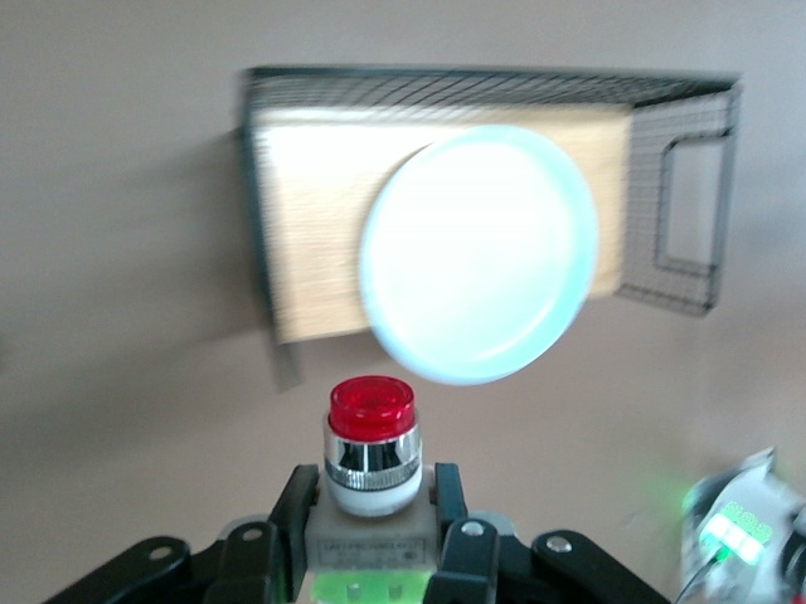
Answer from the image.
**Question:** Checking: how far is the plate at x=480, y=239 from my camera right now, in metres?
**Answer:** 0.353 m

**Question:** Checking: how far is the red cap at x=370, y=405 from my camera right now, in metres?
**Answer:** 0.131 m

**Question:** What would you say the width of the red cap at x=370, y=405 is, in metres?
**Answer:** 0.022 m

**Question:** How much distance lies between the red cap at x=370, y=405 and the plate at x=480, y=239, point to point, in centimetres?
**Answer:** 24.2 cm

